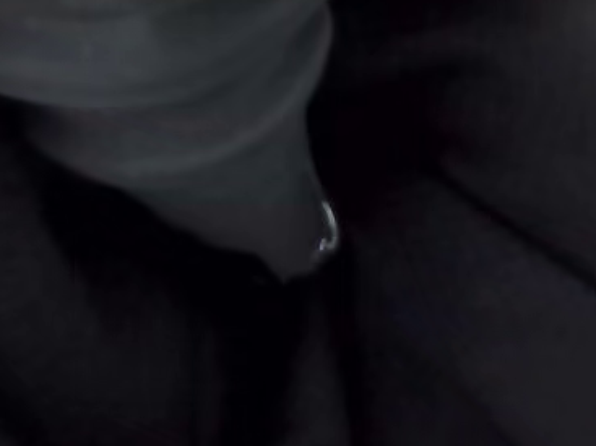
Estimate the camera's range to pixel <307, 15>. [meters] 0.076 meters from the camera.
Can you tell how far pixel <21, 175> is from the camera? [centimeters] 7.7 centimeters.
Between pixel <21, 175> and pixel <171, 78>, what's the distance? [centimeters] About 2.6 centimeters, straight-line.
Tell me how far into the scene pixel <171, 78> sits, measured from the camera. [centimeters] That's 6.9 centimeters.
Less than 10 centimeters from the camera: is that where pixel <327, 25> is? yes
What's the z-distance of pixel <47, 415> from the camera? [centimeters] Depth: 7.7 centimeters.
